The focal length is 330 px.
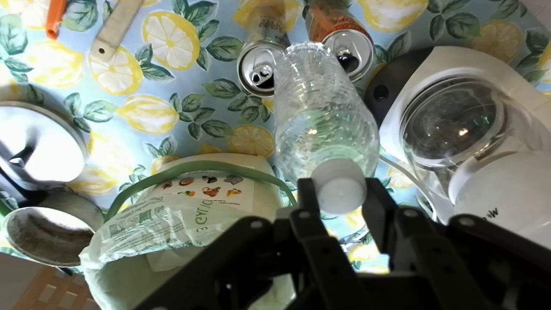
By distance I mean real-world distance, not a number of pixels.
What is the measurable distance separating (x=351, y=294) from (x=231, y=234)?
49mm

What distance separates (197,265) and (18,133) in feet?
1.842

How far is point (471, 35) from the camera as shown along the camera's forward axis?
461 mm

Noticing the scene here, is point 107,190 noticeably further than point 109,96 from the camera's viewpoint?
Yes

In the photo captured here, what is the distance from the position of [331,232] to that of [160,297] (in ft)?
2.087

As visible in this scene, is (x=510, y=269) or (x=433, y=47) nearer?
(x=510, y=269)

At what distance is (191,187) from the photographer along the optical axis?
0.477 metres

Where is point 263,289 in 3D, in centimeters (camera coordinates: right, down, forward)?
(-0.4, 4.9, 12.0)

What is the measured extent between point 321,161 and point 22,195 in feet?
1.939

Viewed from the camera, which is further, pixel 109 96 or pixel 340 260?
pixel 109 96

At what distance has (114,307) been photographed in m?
0.445

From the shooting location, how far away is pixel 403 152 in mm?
495

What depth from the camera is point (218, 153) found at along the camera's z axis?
55.8 centimetres

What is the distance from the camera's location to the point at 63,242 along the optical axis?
26.88 inches

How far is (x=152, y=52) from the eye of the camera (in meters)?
0.467

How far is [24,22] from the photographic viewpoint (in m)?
0.445

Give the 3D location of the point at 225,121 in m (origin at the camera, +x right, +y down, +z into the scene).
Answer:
(-0.080, -0.054, 0.534)

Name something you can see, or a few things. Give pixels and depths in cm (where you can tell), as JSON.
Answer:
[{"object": "orange can", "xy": [344, 38], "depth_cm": 31.3}, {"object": "glass carafe", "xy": [454, 117]}]
